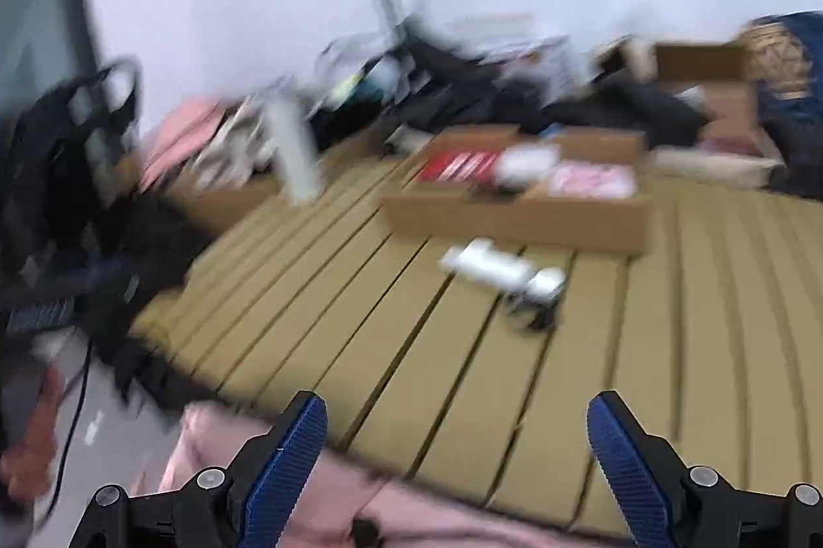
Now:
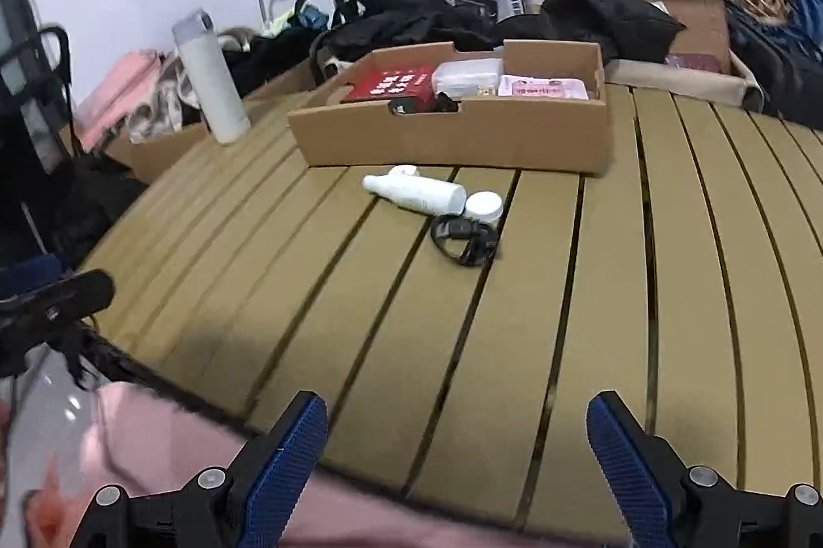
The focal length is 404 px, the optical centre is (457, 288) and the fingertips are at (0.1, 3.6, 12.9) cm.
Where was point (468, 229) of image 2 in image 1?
[533, 303]
